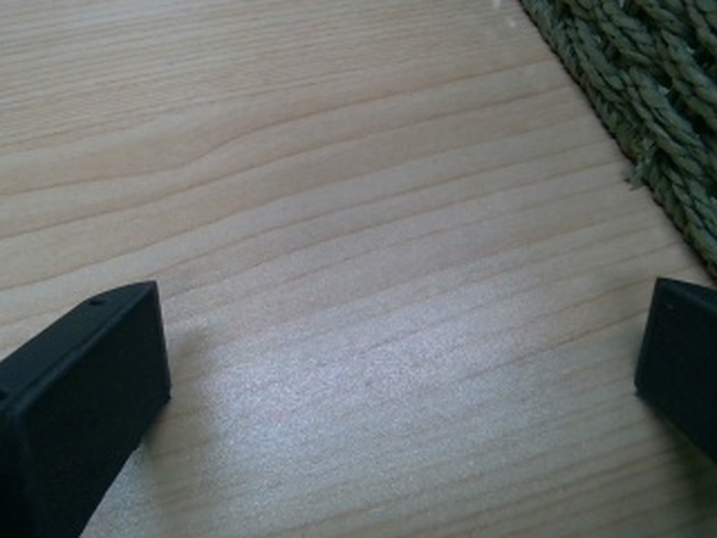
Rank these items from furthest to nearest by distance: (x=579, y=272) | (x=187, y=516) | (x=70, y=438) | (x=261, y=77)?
(x=261, y=77)
(x=579, y=272)
(x=187, y=516)
(x=70, y=438)

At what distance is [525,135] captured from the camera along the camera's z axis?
0.431 feet

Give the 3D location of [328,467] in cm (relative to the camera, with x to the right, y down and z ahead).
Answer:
(-0.6, 4.0, 9.7)

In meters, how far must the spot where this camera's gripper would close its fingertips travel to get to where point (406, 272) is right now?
0.008

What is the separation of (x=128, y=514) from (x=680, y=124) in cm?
14.0

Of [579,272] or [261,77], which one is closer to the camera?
[579,272]

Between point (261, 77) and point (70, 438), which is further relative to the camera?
point (261, 77)

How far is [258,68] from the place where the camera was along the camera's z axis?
0.138m

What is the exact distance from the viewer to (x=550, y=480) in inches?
3.81

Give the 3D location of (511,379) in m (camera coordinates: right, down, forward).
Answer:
(0.033, 0.024, 0.105)

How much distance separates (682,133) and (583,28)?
0.136 feet

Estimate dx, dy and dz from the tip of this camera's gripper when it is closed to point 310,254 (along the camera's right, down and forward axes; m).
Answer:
(-0.019, -0.011, 0.002)

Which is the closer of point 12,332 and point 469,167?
point 12,332

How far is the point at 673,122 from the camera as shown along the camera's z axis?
110 mm

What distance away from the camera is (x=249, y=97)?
13.4 cm

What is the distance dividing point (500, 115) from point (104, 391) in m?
0.116

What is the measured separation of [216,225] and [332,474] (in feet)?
0.207

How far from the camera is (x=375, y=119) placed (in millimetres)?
132

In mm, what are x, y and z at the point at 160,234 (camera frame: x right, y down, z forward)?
(-48, -8, 117)

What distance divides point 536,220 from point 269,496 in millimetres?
87

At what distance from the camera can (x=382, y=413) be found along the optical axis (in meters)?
0.102

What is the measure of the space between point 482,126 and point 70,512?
0.122m

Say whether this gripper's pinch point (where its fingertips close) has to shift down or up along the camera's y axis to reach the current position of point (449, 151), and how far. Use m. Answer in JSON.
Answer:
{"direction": "up", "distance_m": 0.039}

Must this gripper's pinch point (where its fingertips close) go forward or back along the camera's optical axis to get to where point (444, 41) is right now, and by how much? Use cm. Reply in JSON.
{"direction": "forward", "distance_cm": 3.1}

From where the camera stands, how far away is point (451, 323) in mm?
110

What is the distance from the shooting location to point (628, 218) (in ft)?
0.400

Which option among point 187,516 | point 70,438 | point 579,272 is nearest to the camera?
point 70,438
